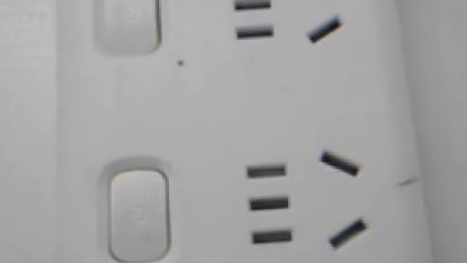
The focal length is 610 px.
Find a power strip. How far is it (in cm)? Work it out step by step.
Pixel: (246, 246)
Endpoints: (60, 146), (415, 146)
Size in the image = 415 − 60 = 355 px
Physical size ≈ 6.8 cm
Distance = focal length × physical size ÷ size in the image = 610 × 6.8 ÷ 355 = 11.7 cm
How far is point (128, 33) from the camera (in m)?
0.123
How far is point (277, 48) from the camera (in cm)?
12.2
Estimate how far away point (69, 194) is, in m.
0.115
